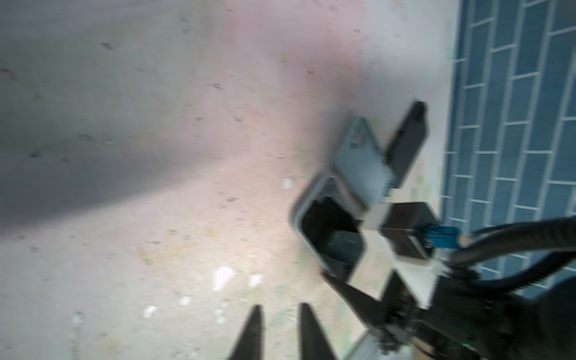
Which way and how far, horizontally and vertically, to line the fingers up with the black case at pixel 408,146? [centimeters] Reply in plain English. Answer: Adjust 22.9 centimeters right and 0.4 centimeters up.
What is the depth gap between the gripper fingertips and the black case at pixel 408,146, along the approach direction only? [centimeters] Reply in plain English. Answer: About 28.7 centimeters along the axis.
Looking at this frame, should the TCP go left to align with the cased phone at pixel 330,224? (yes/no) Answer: no
